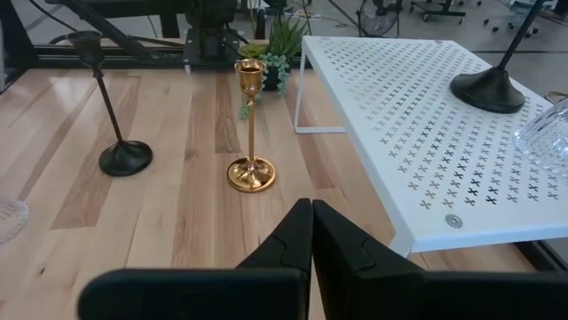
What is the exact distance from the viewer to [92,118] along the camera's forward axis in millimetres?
462

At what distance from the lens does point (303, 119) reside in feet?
1.674

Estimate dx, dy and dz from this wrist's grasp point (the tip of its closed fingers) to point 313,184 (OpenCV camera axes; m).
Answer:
(0.027, 0.012, 0.287)

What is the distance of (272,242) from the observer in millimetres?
71

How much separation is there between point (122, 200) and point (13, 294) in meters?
0.124

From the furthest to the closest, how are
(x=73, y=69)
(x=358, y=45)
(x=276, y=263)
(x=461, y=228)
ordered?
1. (x=73, y=69)
2. (x=358, y=45)
3. (x=461, y=228)
4. (x=276, y=263)

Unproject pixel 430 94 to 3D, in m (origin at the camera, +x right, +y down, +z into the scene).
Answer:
(0.143, -0.067, 0.285)

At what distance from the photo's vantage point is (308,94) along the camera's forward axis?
57.7 cm

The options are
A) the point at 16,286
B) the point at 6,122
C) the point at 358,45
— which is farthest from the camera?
the point at 6,122

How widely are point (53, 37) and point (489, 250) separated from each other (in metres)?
0.888

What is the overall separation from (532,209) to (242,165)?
30.5cm

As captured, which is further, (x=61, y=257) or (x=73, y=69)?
(x=73, y=69)

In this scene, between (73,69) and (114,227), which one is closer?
(114,227)

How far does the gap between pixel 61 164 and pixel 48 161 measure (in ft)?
0.062

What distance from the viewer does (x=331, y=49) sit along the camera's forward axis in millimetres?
355

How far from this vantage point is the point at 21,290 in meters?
0.264

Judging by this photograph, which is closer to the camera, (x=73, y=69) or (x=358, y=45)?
(x=358, y=45)

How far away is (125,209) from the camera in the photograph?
339mm

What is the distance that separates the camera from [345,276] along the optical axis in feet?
0.213

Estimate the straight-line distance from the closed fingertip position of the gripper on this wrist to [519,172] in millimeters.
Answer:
182

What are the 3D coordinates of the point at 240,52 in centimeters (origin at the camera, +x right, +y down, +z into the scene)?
(-8.5, -20.5, 54.1)

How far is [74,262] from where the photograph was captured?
28.7 cm

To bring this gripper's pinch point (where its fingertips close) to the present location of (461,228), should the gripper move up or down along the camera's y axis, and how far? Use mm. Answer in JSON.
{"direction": "down", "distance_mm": 20}

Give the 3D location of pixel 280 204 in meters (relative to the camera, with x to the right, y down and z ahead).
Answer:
(-0.007, 0.053, 0.366)

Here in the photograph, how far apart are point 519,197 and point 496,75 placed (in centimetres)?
14.8

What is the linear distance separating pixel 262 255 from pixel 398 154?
17.2cm

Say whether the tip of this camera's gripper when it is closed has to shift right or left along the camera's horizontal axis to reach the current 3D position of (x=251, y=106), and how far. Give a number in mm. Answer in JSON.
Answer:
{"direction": "left", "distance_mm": 49}
